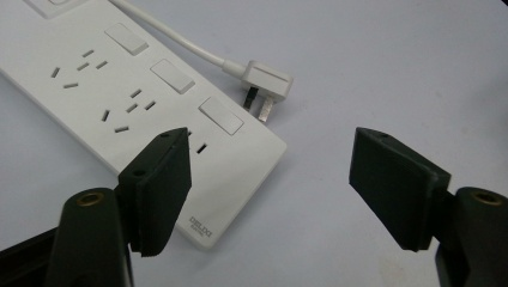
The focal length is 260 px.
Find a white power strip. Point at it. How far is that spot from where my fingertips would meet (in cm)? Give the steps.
Where the fingertips would meet: pixel (277, 148), depth ≈ 11.2 cm
White power strip: pixel (115, 86), depth ≈ 16.7 cm
Ahead = object depth - fingertip depth = 16.7 - 11.2 = 5.5 cm
Right of the fingertips ≈ -9.9 cm
Down from the fingertips ≈ -3.9 cm
Distance = sqrt(ahead^2 + right^2 + down^2) = sqrt(5.5^2 + (-9.9)^2 + (-3.9)^2) = 12.0 cm
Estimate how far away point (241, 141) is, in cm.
17.1
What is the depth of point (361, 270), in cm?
18.1
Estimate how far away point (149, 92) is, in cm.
17.0
